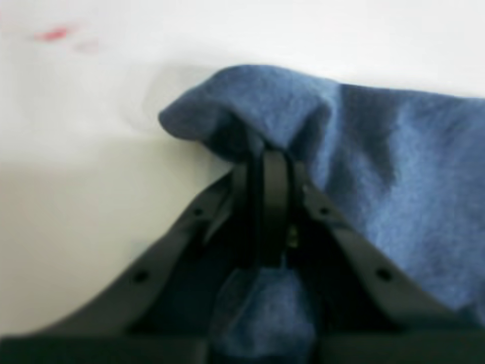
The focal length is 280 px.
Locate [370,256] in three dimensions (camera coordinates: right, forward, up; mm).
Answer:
(32, 66, -19)

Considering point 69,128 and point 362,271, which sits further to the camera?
point 69,128

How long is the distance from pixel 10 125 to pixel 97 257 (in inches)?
2.70

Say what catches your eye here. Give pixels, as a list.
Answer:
- T-shirt (417,176)

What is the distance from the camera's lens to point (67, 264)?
0.384ft

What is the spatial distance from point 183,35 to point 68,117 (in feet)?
0.209

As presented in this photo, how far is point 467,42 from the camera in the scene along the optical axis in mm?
139

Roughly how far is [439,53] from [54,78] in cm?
18.9

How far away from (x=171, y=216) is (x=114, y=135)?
0.142 ft

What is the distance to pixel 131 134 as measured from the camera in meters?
0.126

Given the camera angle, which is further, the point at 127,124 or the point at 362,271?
the point at 127,124

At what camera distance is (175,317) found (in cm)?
6.8

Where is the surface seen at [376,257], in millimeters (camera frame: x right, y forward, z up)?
(34, 66, -19)

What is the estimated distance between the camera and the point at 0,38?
0.131 meters

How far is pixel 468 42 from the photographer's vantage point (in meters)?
0.139

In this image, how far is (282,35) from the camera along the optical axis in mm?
135

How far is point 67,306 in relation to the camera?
0.115 metres
